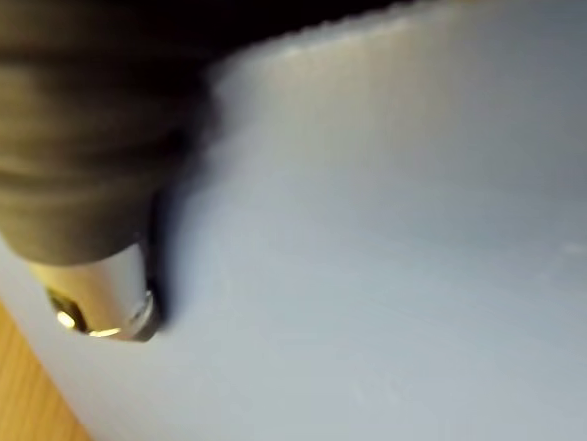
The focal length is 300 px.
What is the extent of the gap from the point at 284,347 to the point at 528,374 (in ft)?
0.213

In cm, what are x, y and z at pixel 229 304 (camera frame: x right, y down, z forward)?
(-2.0, 2.6, 9.3)

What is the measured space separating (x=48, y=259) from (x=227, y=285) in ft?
0.154

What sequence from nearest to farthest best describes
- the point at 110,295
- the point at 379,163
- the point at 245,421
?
the point at 379,163
the point at 110,295
the point at 245,421

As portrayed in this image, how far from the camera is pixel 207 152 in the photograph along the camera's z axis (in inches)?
2.70

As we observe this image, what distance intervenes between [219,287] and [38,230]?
48mm

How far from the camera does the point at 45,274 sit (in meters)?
0.079

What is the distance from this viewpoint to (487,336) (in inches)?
2.83

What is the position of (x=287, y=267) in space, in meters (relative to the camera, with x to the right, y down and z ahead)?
(-0.002, 0.012, 0.076)

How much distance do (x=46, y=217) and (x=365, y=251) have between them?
7.1 centimetres

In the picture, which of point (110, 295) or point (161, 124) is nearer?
point (161, 124)

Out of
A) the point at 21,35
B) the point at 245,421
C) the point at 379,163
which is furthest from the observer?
the point at 245,421

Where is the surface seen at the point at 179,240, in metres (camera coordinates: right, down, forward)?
(-0.039, 0.007, 0.102)

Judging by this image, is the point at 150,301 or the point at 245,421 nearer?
the point at 150,301

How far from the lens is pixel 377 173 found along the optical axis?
0.214ft

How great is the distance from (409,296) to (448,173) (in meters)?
0.041

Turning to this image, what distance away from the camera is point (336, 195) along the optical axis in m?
0.066

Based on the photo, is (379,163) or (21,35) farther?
(379,163)

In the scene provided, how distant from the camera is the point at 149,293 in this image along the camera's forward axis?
105 millimetres

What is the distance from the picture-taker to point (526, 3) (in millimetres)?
39

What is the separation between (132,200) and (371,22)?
6.1 cm

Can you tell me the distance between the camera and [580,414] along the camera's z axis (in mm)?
63

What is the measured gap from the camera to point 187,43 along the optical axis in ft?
0.172
